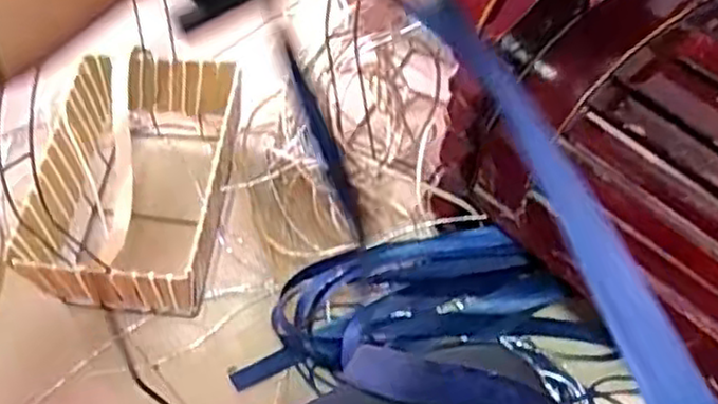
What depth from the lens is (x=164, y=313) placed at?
99.1 cm

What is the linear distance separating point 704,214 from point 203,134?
691 mm

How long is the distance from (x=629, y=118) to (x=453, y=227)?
26.0 centimetres

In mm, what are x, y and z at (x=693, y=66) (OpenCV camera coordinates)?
(323, -132, 803)

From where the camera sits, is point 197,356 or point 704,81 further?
point 197,356

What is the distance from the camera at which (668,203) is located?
2.527 feet

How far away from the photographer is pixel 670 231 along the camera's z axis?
2.538 feet

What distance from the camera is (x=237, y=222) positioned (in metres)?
1.07

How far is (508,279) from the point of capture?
0.96 meters

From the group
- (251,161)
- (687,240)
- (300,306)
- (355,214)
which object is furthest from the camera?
(251,161)

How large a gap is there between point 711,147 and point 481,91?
0.22 m

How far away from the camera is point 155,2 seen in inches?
37.76

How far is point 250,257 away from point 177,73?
27.2 cm

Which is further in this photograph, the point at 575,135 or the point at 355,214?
the point at 355,214

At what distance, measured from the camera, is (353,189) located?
3.282 ft

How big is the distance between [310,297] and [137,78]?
1.348ft

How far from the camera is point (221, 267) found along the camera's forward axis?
3.475ft

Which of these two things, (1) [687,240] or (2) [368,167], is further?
(2) [368,167]

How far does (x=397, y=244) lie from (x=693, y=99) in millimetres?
353

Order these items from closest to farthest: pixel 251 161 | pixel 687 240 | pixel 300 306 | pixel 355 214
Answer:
pixel 687 240
pixel 300 306
pixel 355 214
pixel 251 161

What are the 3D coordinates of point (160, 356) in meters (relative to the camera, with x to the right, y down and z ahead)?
(-0.252, 0.196, 0.965)

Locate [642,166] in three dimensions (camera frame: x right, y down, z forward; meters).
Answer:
(0.268, -0.033, 0.778)

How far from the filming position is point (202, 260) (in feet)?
3.49
